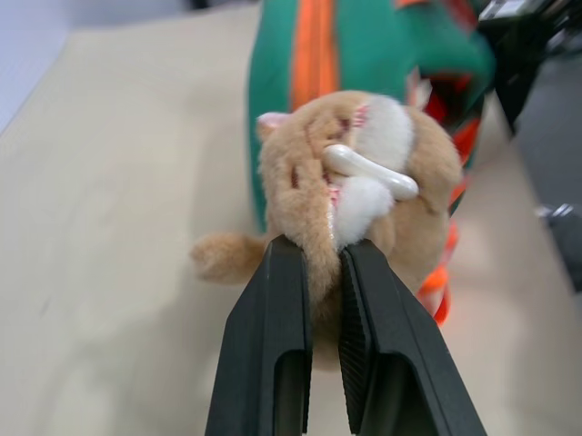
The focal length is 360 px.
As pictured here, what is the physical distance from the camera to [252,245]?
115 mm

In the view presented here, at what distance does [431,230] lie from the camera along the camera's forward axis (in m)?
0.11

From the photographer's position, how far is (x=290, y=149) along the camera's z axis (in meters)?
0.10

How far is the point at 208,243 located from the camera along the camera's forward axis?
0.369 feet

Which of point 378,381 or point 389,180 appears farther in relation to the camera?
point 389,180

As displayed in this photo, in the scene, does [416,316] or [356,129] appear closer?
[416,316]

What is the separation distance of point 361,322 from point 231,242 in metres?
0.06

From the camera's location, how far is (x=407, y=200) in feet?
0.34

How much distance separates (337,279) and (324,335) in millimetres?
13

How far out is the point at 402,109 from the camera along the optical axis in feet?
0.35

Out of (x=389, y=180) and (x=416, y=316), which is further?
(x=389, y=180)

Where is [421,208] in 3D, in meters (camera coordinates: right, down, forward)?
(0.039, -0.003, 0.108)

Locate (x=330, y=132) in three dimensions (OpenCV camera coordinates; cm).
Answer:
(1.1, -2.5, 10.1)

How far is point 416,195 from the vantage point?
4.11 inches

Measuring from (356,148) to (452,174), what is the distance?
0.098 ft

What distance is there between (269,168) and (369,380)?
0.192 ft

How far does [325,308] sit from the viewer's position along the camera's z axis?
0.264 feet

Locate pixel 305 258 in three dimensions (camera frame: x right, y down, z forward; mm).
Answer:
(3, 9, 79)

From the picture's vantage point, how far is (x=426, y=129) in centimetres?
10.7

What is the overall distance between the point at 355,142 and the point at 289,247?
0.130 ft
